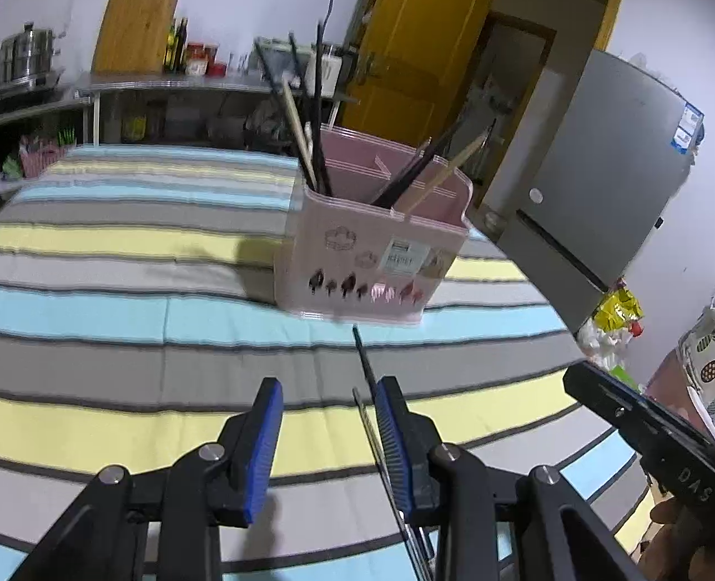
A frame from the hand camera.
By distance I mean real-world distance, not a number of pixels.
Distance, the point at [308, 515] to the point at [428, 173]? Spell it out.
thirty-one centimetres
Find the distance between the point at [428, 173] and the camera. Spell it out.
thirty-two centimetres
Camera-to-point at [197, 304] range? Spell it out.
twenty-six centimetres
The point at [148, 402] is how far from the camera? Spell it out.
eighteen centimetres
